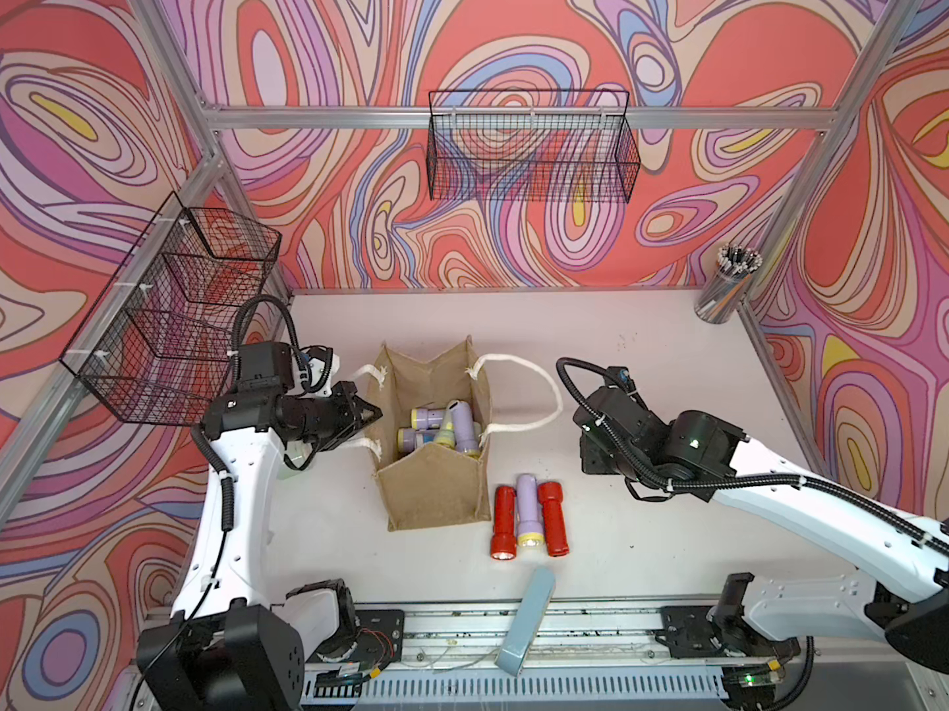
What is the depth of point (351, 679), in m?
0.714
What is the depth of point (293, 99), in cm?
89.6
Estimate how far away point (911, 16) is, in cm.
76.7
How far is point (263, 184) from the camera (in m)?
1.017
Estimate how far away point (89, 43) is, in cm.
67.4
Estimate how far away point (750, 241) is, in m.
1.162
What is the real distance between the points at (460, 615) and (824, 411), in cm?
80.5
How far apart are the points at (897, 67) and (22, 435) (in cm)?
136.0
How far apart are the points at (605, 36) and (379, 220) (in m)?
0.588
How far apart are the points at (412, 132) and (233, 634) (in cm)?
86.3
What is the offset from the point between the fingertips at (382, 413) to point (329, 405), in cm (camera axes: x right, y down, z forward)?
-5.1, -2.6, -9.8
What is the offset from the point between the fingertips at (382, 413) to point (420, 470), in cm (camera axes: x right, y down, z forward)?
6.8, 7.3, -5.9
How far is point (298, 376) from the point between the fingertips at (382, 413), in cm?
14.2
